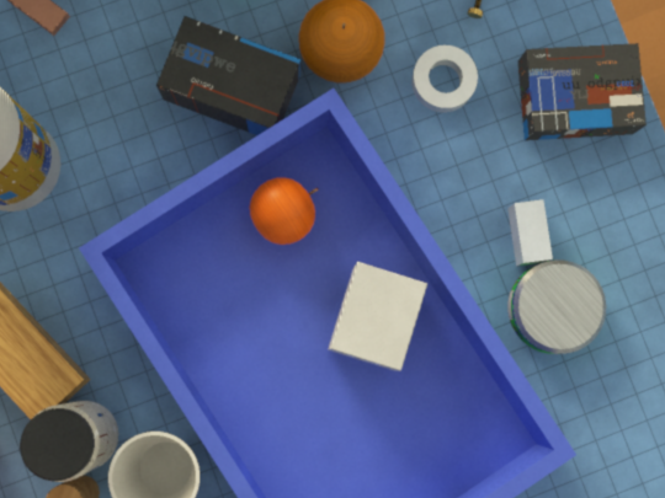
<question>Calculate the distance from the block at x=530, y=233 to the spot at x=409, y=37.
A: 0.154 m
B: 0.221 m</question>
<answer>B</answer>
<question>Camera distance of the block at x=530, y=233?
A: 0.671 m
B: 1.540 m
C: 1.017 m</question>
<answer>C</answer>
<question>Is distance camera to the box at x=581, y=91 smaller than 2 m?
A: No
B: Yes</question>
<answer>B</answer>
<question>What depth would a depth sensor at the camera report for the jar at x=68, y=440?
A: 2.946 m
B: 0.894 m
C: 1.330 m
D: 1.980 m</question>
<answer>B</answer>
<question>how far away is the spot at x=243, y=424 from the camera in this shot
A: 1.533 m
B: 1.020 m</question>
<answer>B</answer>
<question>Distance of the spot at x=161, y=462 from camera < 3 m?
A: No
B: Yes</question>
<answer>B</answer>
